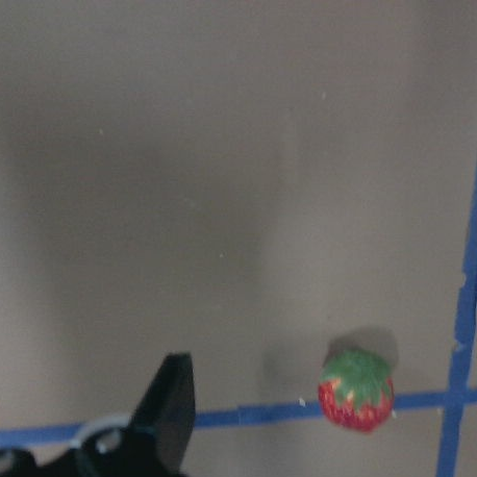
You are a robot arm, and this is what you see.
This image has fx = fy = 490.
Judging by the wrist camera, the tool tip reaches alignment with the strawberry seen at (355, 390) by moving down.
The forward distance from the fingertips along the gripper's axis to the strawberry seen at (355, 390) is 1.1 inches.
